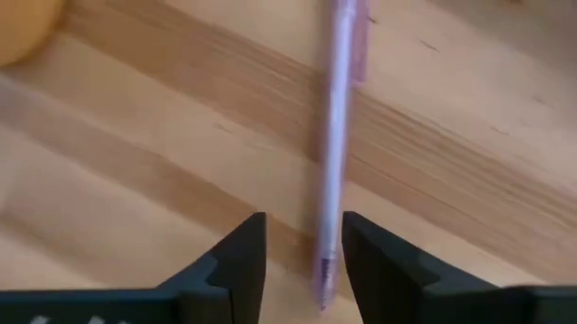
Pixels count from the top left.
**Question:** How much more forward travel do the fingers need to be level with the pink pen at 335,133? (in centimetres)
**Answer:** approximately 2.4 centimetres

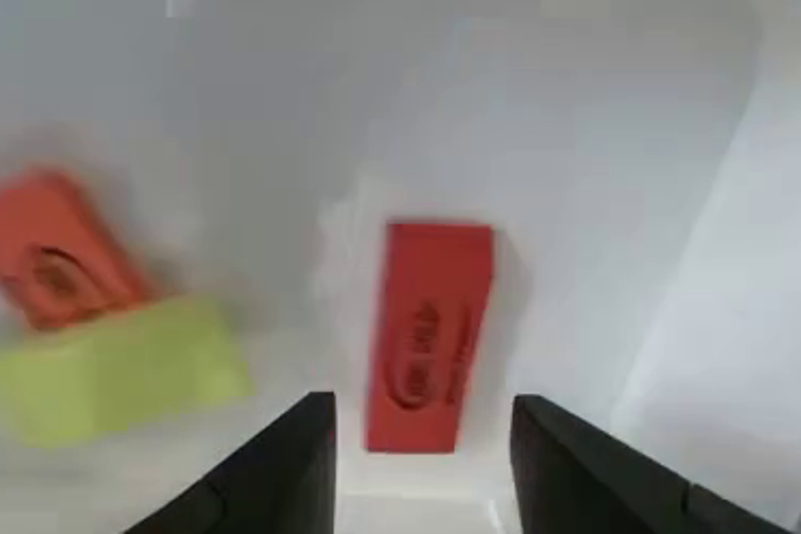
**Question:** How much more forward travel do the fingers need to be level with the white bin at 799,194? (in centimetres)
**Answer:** approximately 3.7 centimetres

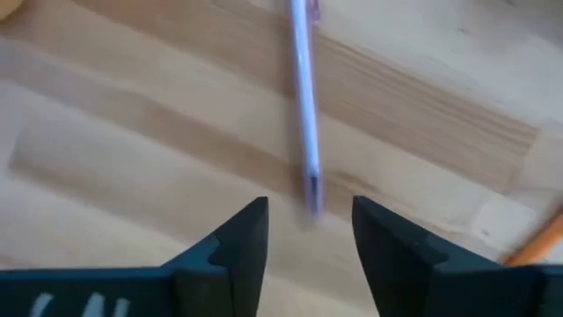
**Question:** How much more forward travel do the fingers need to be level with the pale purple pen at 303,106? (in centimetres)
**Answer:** approximately 4.5 centimetres

